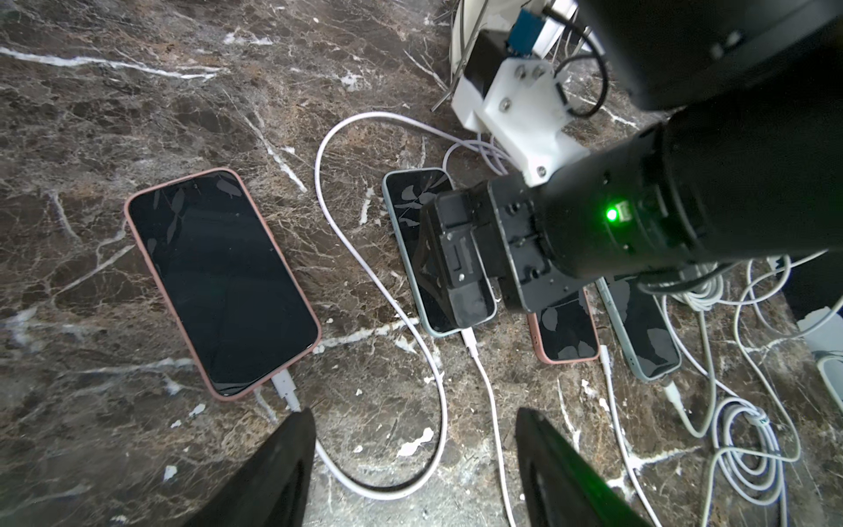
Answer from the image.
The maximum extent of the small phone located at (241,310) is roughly 15.0 cm.
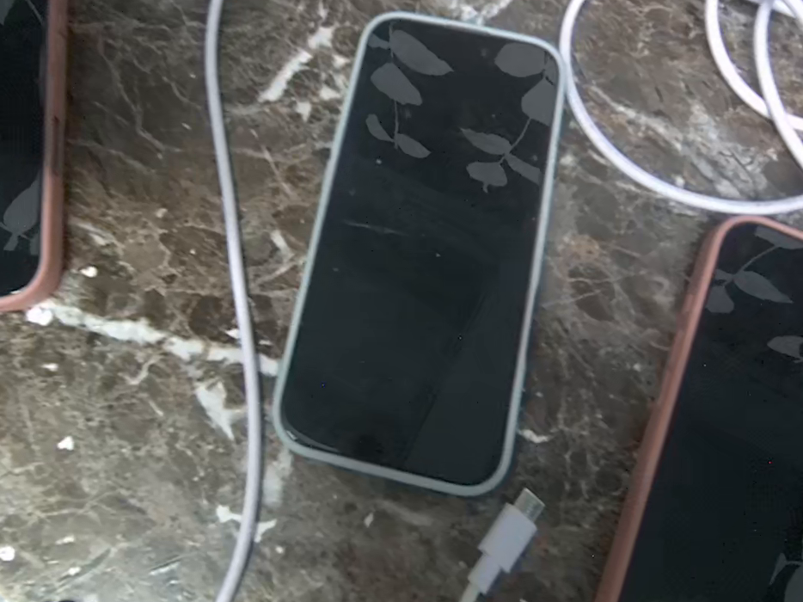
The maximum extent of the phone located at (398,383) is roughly 14.6 cm.
